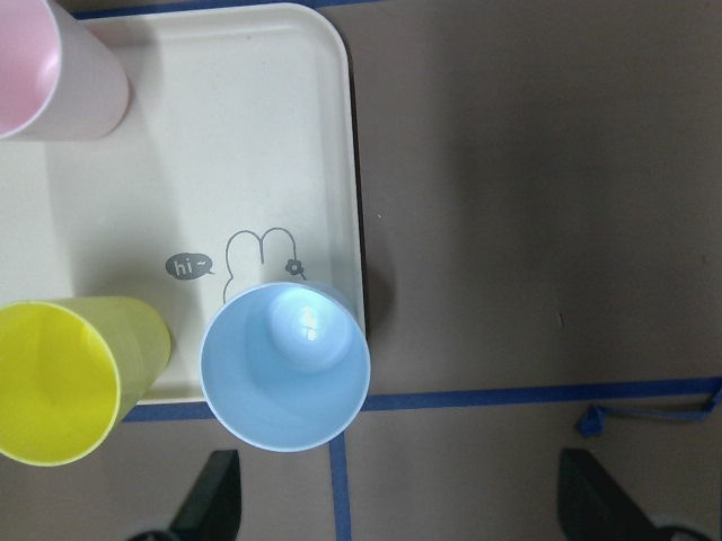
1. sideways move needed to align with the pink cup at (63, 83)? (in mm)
Roughly 145mm left.
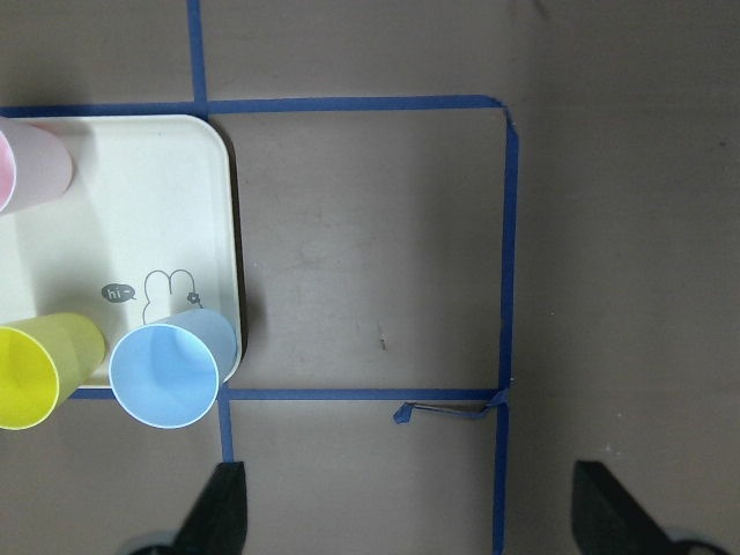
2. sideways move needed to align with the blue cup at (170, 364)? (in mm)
Roughly 178mm left.
